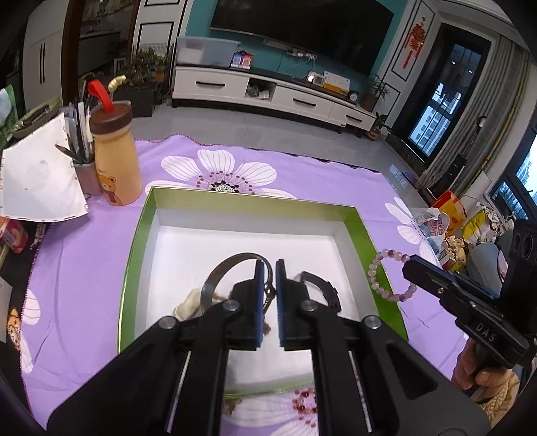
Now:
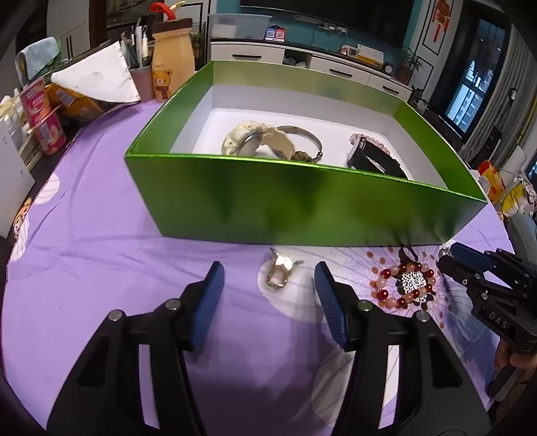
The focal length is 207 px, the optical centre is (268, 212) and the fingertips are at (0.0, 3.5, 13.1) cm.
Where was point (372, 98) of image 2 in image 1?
[321, 212]
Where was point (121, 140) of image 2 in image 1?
[82, 263]
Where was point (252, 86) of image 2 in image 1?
[195, 211]
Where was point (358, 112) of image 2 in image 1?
[305, 223]
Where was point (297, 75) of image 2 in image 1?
[239, 202]
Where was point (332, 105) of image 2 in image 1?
[279, 220]
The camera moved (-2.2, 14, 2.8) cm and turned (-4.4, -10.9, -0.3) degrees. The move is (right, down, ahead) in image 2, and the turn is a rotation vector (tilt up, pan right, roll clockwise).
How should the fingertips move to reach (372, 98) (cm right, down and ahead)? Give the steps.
Same point in image 1: (321, 212)
Lens distortion: too large to triangulate
Depth ~ 23.4 cm
Right of the camera ~ 14.9 cm
Down from the camera ~ -16.3 cm
Offset = (right, down, depth) - fingertips = (14.9, -16.3, 23.4) - (0.0, 3.5, 13.1) = (14.9, -19.8, 10.3) cm
Between the fingers? no
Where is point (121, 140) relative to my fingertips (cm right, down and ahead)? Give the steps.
Same point in image 1: (82, 263)
Lens distortion: too large to triangulate
Depth ~ 19.6 cm
Right of the camera ~ -18.1 cm
Down from the camera ~ -8.9 cm
Offset = (right, down, depth) - fingertips = (-18.1, -8.9, 19.6) - (0.0, 3.5, 13.1) = (-18.1, -12.4, 6.5) cm
Between the fingers? no
